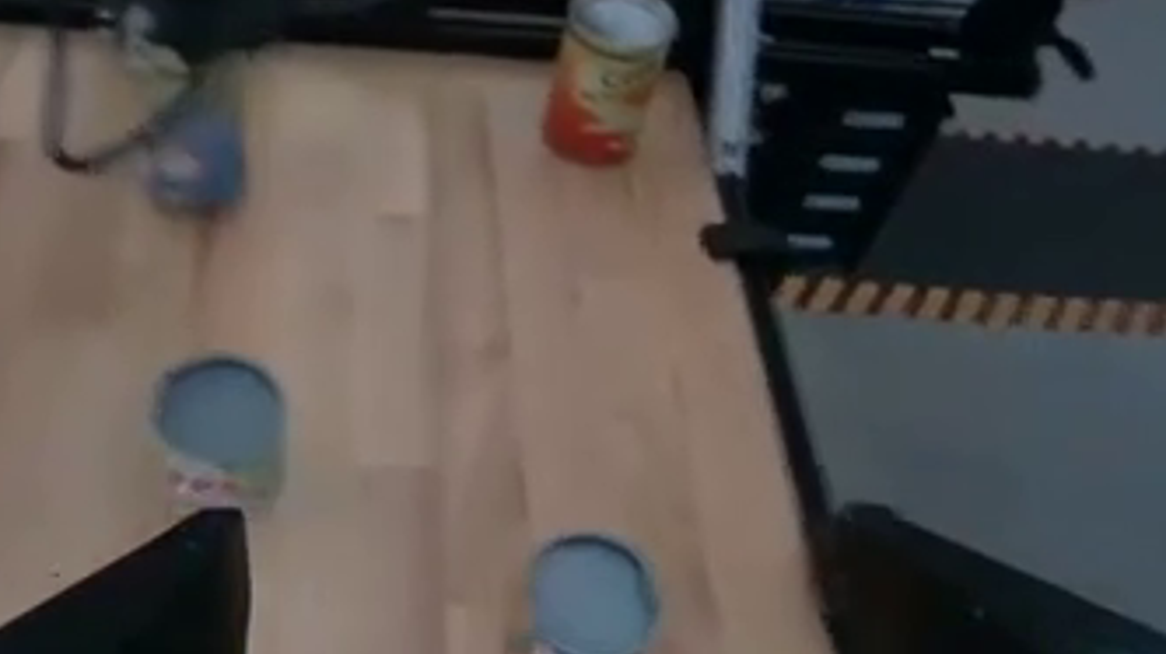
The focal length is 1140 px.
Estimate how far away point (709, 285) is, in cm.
71.9
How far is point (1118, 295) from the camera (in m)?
2.016
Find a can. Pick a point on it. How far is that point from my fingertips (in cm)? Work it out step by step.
Where the fingertips would meet: pixel (564, 577), depth ~ 11.0 cm
Can: pixel (618, 33), depth ~ 70.2 cm
Forward = object depth - fingertip depth = 70.2 - 11.0 = 59.2 cm
Right of the fingertips ~ 8.8 cm
Down from the fingertips ~ -23.4 cm
Distance = sqrt(forward**2 + right**2 + down**2) = sqrt(59.2**2 + 8.8**2 + (-23.4)**2) = 64.3 cm
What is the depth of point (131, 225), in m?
0.686
